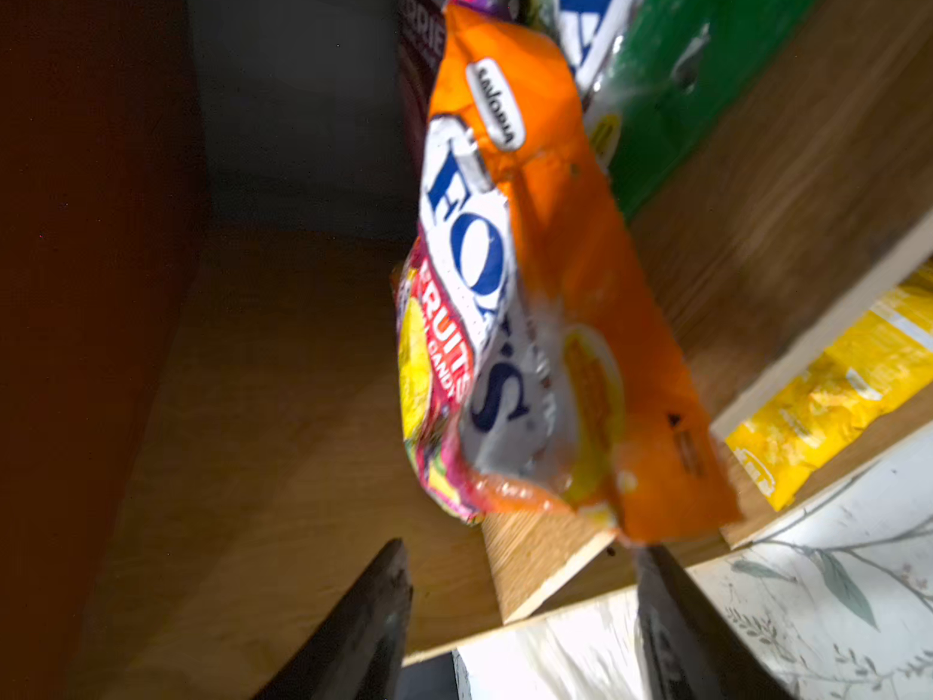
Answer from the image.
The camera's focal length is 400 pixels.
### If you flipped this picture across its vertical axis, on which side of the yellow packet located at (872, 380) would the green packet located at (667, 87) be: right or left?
right

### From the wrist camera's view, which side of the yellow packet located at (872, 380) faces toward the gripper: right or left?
left

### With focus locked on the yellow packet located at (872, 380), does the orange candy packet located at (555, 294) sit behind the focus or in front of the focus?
in front of the focus

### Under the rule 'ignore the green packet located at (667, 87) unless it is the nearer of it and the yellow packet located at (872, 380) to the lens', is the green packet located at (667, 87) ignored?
no

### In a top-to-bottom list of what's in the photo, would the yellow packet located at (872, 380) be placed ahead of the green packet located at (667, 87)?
no

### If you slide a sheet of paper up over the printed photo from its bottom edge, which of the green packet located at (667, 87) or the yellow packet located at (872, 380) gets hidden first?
the yellow packet

